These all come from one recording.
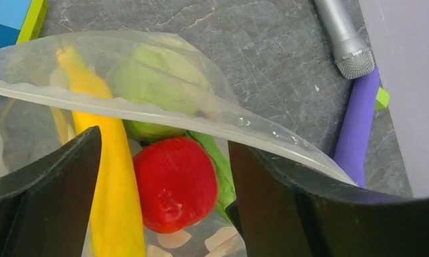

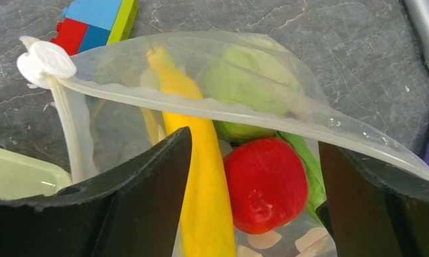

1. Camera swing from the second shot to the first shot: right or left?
right
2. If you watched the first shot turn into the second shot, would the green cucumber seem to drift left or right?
right
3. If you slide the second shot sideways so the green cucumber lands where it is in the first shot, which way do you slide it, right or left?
left
